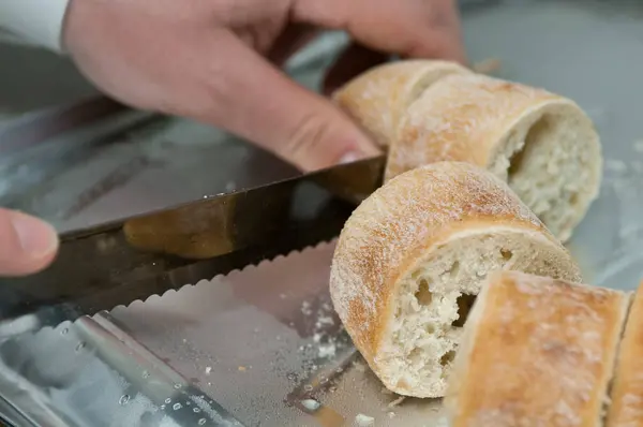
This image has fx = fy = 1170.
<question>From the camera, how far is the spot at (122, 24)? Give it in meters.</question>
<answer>0.464 meters</answer>
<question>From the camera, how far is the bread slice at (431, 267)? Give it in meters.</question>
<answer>0.366 meters</answer>
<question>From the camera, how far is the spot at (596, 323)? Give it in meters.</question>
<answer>0.322 meters</answer>
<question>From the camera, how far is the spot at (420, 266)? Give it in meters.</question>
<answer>0.364 meters</answer>
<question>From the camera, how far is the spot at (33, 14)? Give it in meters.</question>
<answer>0.488 meters</answer>
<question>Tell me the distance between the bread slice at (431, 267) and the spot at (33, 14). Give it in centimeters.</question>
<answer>22.0 centimeters</answer>
